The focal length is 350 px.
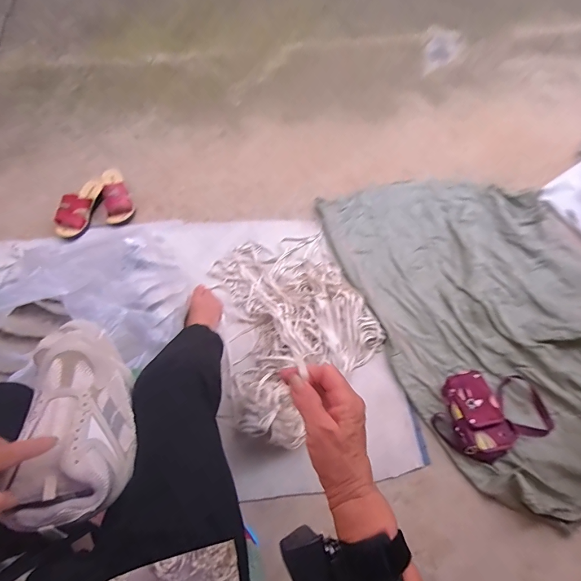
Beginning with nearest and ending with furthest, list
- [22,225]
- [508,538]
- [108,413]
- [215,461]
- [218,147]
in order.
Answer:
[108,413] → [215,461] → [508,538] → [22,225] → [218,147]

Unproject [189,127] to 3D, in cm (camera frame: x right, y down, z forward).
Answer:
(-38.4, -62.3, 133.8)

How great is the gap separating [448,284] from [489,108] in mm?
924

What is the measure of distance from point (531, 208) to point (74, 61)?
1918mm

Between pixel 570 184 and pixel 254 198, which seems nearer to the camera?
pixel 254 198

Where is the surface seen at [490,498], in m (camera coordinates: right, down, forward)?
(0.443, 0.460, 0.777)

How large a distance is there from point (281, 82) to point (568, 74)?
137.9cm

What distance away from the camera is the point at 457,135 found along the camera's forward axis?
1343 mm

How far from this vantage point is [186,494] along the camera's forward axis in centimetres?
66.4

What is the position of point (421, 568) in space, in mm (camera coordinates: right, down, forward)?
(270, 572, 722)

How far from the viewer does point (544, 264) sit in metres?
1.086

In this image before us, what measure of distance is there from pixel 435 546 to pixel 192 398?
60.0 cm

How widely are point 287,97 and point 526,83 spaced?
1.106 metres

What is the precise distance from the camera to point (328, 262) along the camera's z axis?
1.058 metres

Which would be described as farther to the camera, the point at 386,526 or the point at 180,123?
the point at 180,123

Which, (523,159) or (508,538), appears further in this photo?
(523,159)

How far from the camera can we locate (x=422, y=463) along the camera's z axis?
2.660ft

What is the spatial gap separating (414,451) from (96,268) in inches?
31.79

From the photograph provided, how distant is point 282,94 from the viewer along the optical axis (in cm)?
148.6

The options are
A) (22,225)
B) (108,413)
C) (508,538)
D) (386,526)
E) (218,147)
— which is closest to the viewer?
(386,526)

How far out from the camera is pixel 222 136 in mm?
1305

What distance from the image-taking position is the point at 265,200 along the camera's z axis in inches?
46.29

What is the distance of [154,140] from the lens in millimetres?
1297
